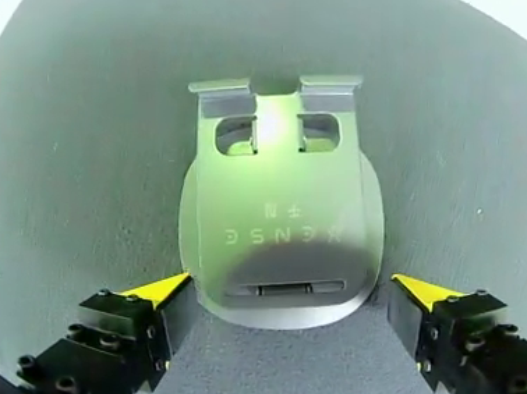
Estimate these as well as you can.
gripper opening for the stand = 3.3 in
